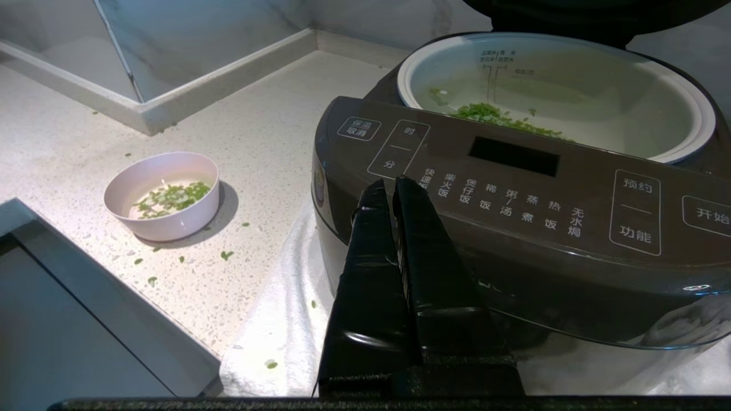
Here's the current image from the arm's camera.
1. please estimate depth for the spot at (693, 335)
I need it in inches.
5.9 inches.
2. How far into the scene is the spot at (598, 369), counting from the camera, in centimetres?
17.2 centimetres.
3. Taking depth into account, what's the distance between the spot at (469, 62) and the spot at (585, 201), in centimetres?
27.3 centimetres.
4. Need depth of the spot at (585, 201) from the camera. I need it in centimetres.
15.9 centimetres.
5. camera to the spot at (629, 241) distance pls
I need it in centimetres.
14.5 centimetres.
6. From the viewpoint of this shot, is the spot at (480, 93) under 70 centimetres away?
Yes.
